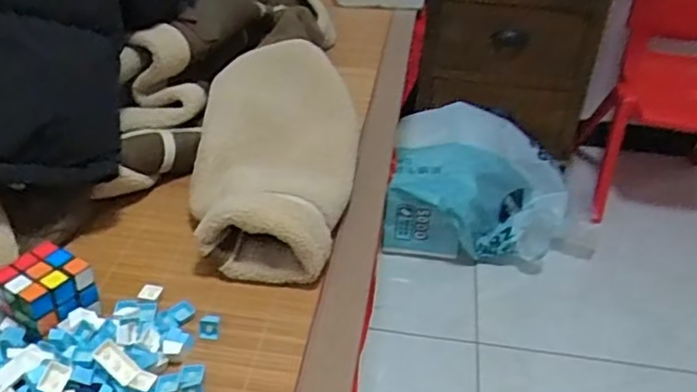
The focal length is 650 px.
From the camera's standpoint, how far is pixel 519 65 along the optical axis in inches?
62.02

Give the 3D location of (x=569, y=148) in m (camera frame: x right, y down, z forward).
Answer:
(0.652, -0.140, 1.911)

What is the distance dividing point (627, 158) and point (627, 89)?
383 millimetres

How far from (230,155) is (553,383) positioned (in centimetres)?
75.6

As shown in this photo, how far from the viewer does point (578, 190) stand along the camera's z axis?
1.603m

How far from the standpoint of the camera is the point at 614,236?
5.199 ft

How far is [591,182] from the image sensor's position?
1625 mm

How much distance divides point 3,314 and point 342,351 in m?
0.303

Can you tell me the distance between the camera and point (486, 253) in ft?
4.674

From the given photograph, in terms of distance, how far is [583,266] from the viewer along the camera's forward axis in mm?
1475

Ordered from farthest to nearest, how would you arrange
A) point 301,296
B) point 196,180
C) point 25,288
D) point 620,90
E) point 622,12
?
point 620,90 > point 622,12 > point 196,180 > point 301,296 > point 25,288

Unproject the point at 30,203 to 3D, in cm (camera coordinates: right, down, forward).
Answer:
(-32.8, 0.8, 67.1)

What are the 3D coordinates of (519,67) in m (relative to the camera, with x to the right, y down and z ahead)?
(0.416, -0.313, 1.583)

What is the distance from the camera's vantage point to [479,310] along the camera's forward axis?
1.316m

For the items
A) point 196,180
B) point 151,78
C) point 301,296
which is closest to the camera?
point 301,296

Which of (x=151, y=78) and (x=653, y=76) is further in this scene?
(x=653, y=76)

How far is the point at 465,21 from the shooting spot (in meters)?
1.397

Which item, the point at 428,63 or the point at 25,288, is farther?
the point at 428,63

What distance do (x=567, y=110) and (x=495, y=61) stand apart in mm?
312

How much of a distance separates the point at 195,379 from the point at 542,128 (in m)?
1.471

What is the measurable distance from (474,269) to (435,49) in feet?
1.594

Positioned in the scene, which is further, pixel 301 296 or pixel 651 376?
pixel 651 376

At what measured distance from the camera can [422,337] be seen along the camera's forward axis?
1.237m
